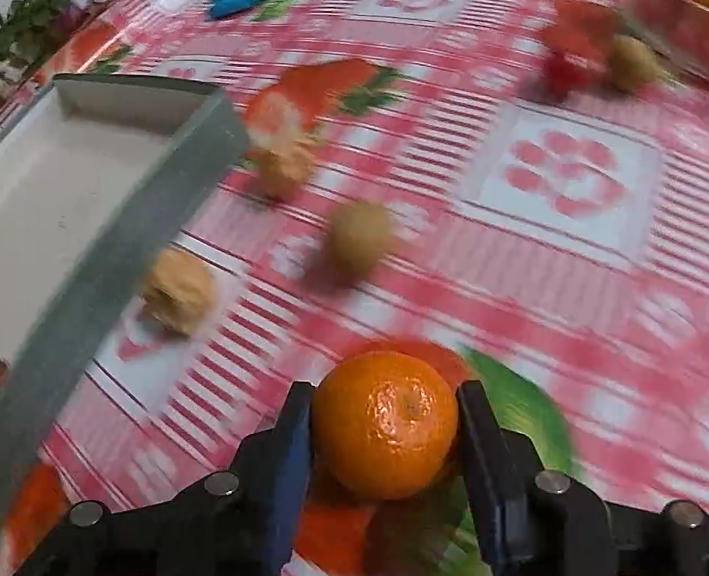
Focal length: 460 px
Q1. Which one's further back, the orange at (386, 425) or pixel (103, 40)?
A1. pixel (103, 40)

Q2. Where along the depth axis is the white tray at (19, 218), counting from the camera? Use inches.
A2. 9.4

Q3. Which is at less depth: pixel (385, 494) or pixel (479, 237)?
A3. pixel (385, 494)

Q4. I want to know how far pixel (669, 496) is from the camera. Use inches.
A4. 3.8

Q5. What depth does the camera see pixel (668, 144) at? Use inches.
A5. 6.1

